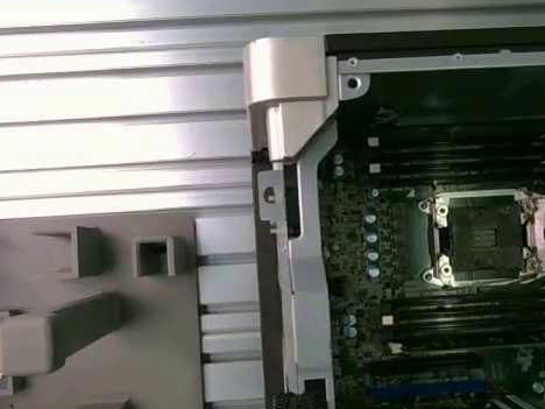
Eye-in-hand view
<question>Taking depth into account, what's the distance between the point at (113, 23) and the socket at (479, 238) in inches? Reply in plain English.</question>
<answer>The straight-line distance between the point at (113, 23) and the socket at (479, 238) is 13.6 inches.</answer>
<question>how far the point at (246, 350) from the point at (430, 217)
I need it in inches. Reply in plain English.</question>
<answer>Straight-line distance, the point at (246, 350) to the point at (430, 217): 7.2 inches.</answer>
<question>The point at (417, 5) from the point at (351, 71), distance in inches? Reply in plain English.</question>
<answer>The point at (351, 71) lies at a distance from the point at (417, 5) of about 9.0 inches.</answer>
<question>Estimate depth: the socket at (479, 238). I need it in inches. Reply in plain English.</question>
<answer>In this image, the depth of the socket at (479, 238) is roughly 14.3 inches.</answer>
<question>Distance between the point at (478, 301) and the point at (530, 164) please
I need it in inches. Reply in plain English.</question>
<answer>The real-world distance between the point at (478, 301) and the point at (530, 164) is approximately 4.6 inches.</answer>
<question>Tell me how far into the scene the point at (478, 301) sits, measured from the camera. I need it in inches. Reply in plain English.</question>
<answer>The point at (478, 301) sits 14.1 inches from the camera.</answer>
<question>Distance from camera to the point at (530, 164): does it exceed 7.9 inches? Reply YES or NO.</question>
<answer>YES</answer>
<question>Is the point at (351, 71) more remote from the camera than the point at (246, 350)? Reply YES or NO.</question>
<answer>NO</answer>
